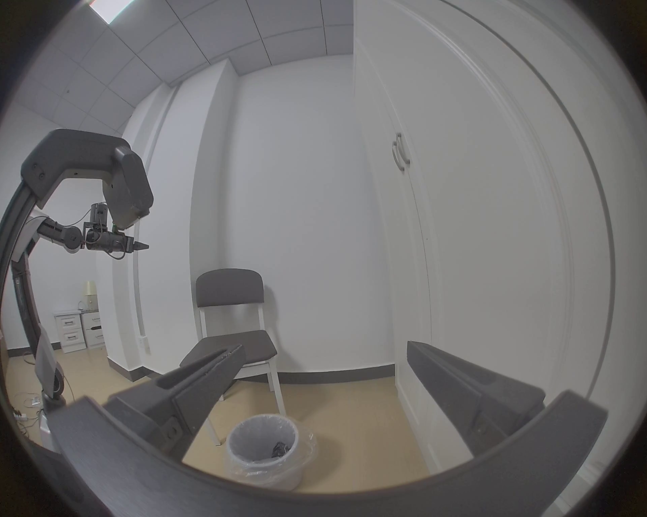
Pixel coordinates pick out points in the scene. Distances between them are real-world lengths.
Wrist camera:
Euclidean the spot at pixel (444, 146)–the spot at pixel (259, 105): 1665 millimeters
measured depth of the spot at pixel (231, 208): 1140 millimeters
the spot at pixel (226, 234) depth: 1131 millimeters
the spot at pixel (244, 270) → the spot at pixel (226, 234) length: 355 millimeters
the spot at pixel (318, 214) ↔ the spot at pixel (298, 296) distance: 522 millimeters
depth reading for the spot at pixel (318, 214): 1074 millimeters
